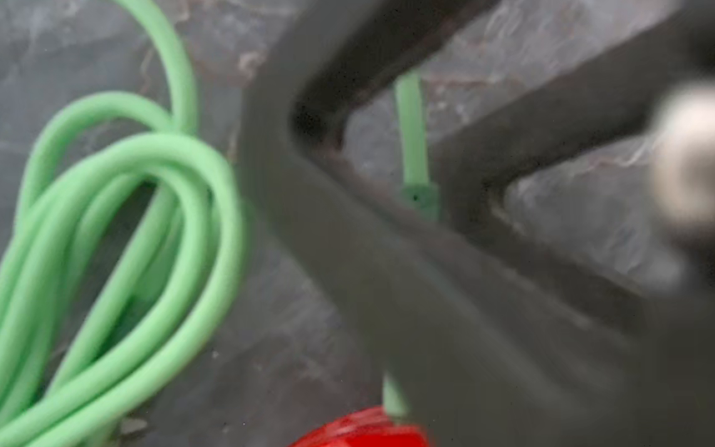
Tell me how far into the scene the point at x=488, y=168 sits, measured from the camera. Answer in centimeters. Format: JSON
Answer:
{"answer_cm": 9.3}
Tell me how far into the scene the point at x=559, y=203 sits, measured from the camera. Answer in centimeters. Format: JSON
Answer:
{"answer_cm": 10.6}
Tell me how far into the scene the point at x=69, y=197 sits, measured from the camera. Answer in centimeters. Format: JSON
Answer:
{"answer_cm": 8.6}
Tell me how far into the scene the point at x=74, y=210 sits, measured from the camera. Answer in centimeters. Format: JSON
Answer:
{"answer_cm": 8.7}
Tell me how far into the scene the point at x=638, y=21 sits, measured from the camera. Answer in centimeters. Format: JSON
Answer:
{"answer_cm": 11.1}
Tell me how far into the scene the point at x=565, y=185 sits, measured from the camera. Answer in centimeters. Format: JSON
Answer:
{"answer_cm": 10.6}
